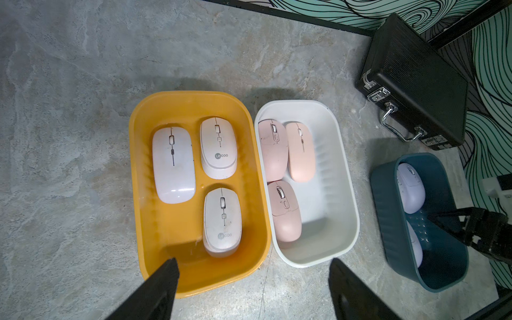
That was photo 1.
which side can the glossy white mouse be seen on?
Left.
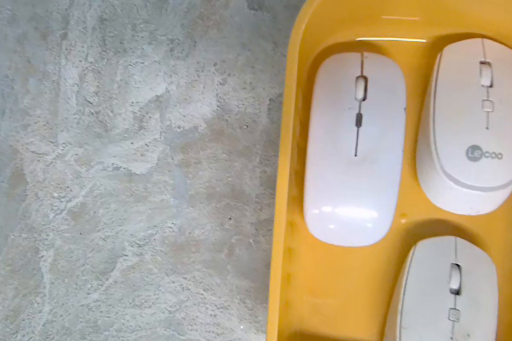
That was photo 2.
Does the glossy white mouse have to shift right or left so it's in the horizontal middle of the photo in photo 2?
Left.
